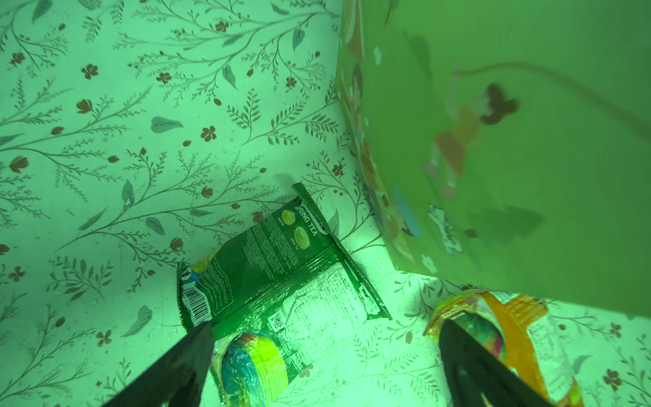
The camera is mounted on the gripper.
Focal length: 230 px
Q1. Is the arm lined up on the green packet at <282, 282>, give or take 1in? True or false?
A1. False.

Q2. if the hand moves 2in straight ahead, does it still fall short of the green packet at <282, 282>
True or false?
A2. True.

